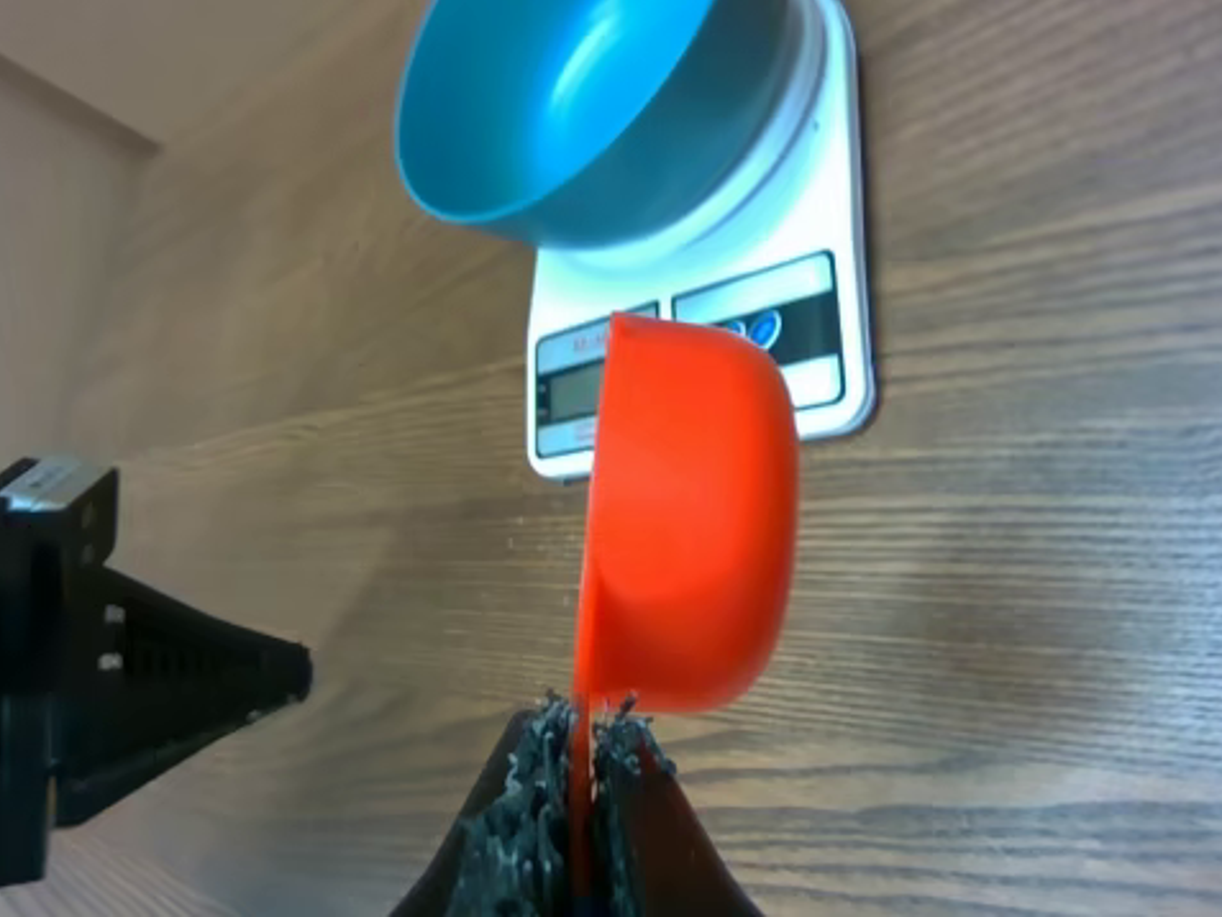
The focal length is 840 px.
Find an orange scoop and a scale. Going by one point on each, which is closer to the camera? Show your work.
Orange scoop: at (692, 498), depth: about 10.6 cm
Scale: at (749, 267), depth: about 30.7 cm
Compare the depths: 10.6 < 30.7
Closer: orange scoop
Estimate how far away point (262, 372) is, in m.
0.592
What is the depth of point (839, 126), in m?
0.299
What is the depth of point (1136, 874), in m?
0.204
